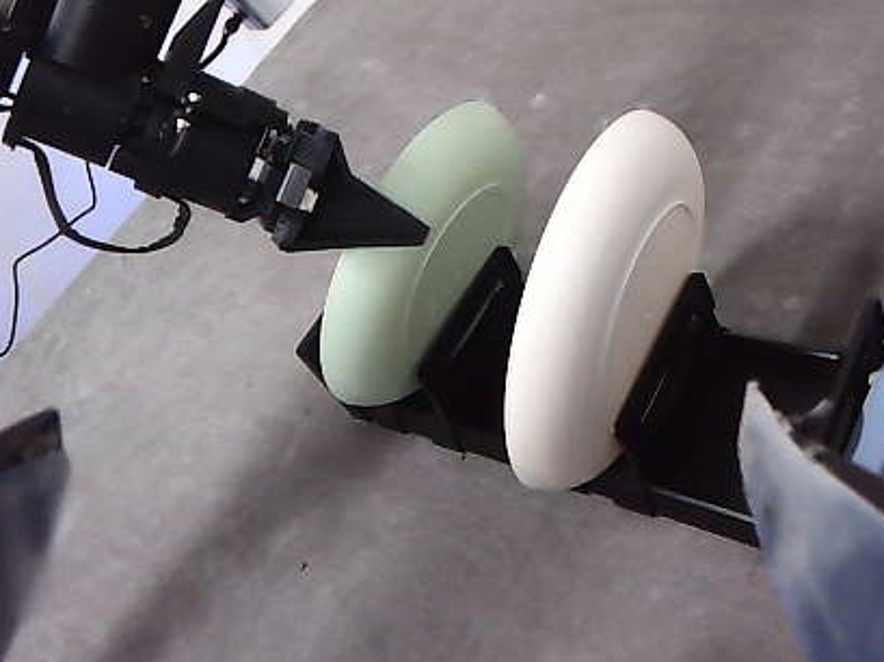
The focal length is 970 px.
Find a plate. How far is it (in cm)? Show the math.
Location: (621, 241)
Edges: (524, 484), (671, 123)
Apparent size = √((671 - 524)² + (484 - 123)²) = 390 px
Physical size ≈ 17.4 cm
Distance = focal length · physical size / apparent size = 970 · 17.4 / 390 = 43.3 cm
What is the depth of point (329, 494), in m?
0.649
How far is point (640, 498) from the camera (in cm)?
50.7
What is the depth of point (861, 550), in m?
0.104
